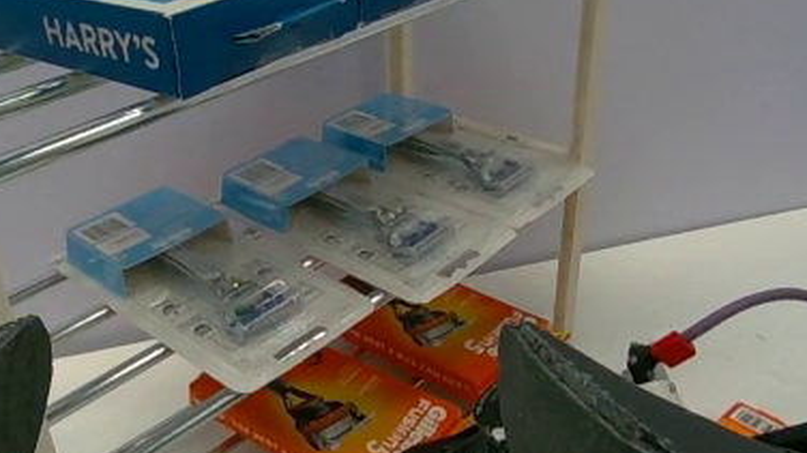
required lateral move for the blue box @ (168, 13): Left.
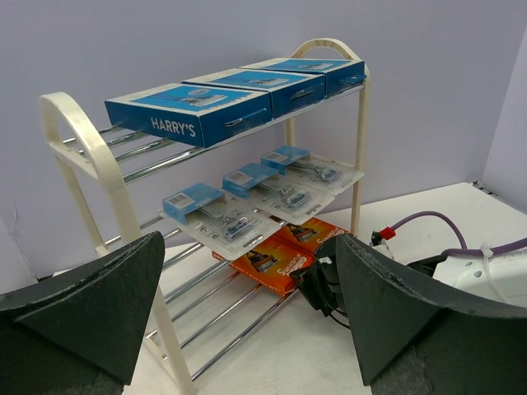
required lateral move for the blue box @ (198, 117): Left.
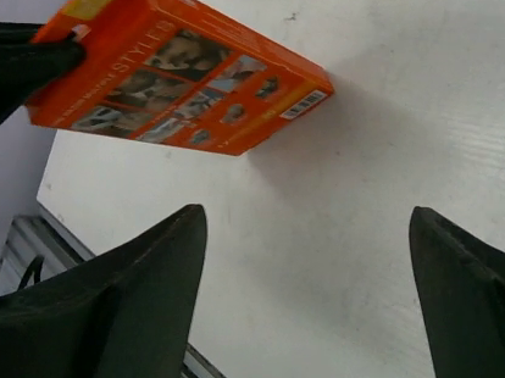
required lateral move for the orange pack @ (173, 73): Left.
